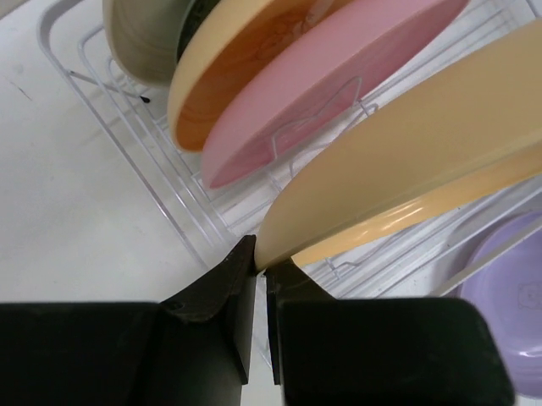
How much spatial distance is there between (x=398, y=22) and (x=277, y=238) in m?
0.097

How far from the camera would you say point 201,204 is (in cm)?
33.4

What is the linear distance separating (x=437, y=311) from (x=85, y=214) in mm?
360

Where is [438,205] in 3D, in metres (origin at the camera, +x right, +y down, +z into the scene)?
(0.112, -0.001, 0.223)

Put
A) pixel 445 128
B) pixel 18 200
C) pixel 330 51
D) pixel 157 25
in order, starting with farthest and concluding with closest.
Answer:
1. pixel 18 200
2. pixel 157 25
3. pixel 330 51
4. pixel 445 128

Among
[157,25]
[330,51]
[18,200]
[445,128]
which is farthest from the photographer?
[18,200]

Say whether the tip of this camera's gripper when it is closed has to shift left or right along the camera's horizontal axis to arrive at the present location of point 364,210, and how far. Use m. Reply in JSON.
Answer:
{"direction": "right", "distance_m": 0.026}

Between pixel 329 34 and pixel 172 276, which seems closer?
pixel 329 34

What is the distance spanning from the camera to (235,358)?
0.076 m

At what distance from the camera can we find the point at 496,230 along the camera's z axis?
1.152 feet

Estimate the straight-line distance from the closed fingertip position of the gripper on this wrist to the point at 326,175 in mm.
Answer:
76

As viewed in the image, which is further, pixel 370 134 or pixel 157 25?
pixel 157 25

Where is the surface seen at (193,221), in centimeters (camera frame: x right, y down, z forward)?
(-8.1, 1.4, 33.4)

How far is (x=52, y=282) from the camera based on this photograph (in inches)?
13.09

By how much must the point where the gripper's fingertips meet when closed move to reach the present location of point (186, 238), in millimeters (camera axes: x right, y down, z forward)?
(-82, 15, 186)

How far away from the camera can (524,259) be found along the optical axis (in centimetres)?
35.4

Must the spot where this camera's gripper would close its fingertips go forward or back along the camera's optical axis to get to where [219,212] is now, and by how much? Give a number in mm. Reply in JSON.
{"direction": "forward", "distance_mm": 186}

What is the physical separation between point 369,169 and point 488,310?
0.376m

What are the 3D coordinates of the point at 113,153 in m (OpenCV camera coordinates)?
(-0.159, -0.054, 0.327)

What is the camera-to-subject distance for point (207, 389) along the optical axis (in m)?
0.062

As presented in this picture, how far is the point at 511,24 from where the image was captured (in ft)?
1.106

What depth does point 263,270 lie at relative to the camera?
113 mm

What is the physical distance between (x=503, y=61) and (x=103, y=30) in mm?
361

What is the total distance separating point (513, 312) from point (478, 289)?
4.8 centimetres

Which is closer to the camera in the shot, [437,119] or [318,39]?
[437,119]

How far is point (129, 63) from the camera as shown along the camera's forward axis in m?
0.208
